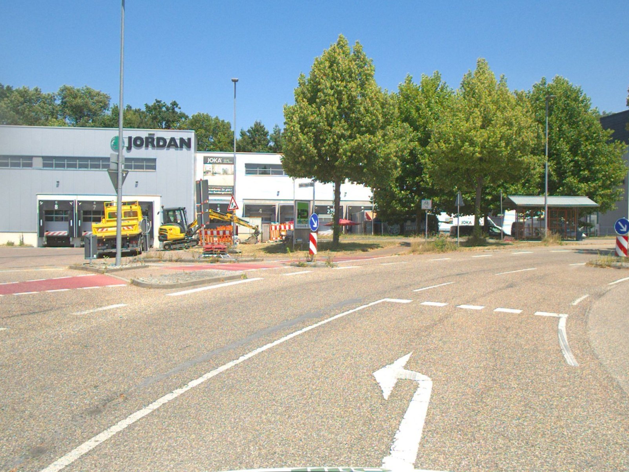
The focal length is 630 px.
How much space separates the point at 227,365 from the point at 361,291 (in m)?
8.18

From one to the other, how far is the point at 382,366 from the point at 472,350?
1581 millimetres

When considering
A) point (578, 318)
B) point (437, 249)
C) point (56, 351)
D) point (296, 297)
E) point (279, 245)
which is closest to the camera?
point (56, 351)

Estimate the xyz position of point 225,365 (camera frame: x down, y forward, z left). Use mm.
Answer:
(1359, 6979, 980)

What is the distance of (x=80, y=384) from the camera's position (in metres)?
6.05

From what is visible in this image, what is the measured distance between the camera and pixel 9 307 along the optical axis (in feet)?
37.7

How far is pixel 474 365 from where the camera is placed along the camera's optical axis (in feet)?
24.3

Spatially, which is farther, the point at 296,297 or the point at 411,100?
the point at 411,100

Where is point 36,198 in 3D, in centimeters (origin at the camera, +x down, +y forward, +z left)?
(-352, 6213, 2737)

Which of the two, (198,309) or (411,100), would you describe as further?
(411,100)

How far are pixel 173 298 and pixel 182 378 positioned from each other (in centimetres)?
658

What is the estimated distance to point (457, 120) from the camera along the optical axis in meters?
32.2

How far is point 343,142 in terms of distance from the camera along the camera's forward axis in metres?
30.1

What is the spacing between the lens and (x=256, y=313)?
11.0m

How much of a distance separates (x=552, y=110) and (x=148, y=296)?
1558 inches

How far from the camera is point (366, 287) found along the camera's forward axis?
15648mm

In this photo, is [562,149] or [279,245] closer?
[279,245]

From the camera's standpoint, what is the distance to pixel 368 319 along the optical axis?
1071cm

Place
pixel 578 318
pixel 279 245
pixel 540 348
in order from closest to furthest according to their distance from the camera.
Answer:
pixel 540 348 < pixel 578 318 < pixel 279 245

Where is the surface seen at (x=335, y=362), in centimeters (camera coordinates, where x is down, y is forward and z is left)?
(140, 736, -25)

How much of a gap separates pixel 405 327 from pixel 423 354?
211cm

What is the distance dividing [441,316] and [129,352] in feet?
19.2

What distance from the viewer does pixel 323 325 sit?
991 cm
